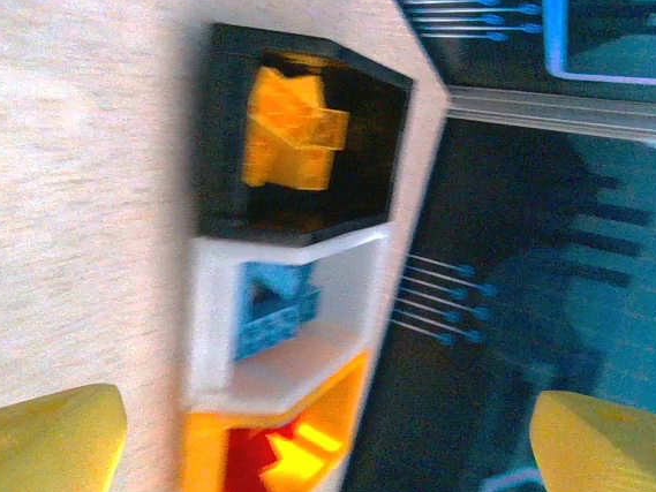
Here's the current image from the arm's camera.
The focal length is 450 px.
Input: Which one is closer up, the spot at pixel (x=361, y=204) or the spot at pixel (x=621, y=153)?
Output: The spot at pixel (x=361, y=204)
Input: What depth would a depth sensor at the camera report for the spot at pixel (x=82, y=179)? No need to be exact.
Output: 23 centimeters
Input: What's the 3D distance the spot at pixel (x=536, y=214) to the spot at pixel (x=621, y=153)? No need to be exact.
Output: 13 centimeters
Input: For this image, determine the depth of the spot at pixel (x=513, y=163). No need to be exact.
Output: 68 centimeters
